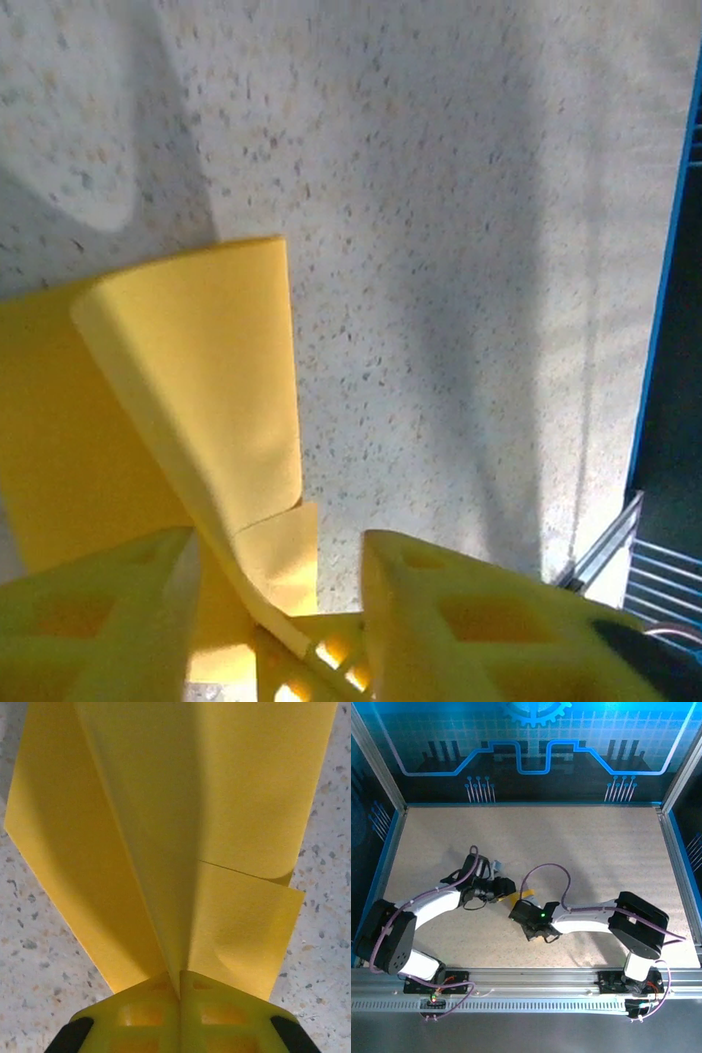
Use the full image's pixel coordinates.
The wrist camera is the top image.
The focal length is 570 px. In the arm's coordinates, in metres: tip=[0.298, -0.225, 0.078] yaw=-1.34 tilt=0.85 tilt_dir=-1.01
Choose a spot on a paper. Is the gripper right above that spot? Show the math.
Paper: pixel (197, 380)
Going straight down, the gripper lands at: (82, 451)
Offset right in the image: about 0.035 m
Offset up in the image: about 0.010 m
Image right, in the arm's axes = (cos(yaw), sin(yaw)) = (cos(-1.34), sin(-1.34)) = (0.229, -0.973)
Image up, in the arm's axes = (-sin(yaw), cos(yaw)) = (0.973, 0.229)
Move = offset right * image right + offset up * image up = 0.035 * (0.229, -0.973) + 0.010 * (0.973, 0.229) = (0.018, -0.032) m
Goal = tip + move = (0.298, -0.225) + (0.018, -0.032) = (0.316, -0.257) m
Distance to move = sqrt(0.018^2 + (-0.032)^2) = 0.037 m
Lined up (within 0.02 m)? 0.037 >= 0.02, so no
